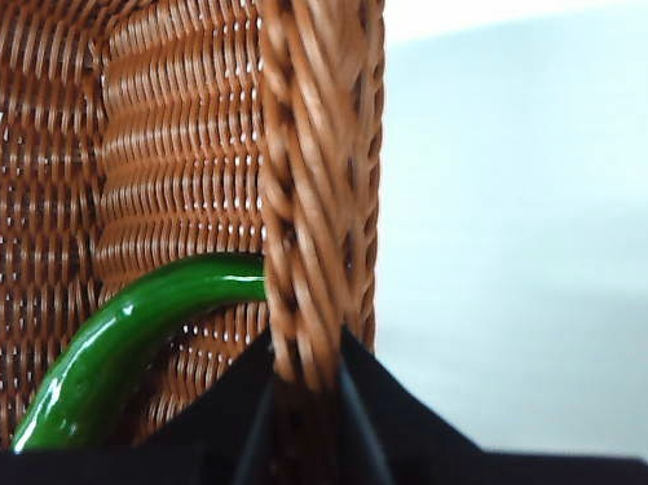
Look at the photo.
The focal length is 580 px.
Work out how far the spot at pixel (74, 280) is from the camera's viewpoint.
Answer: I'd say 9.5 inches.
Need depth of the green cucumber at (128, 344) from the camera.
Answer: Approximately 7.1 inches.
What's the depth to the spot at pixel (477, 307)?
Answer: Depth: 12.0 inches.
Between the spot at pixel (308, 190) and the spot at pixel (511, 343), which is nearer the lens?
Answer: The spot at pixel (308, 190) is in front.
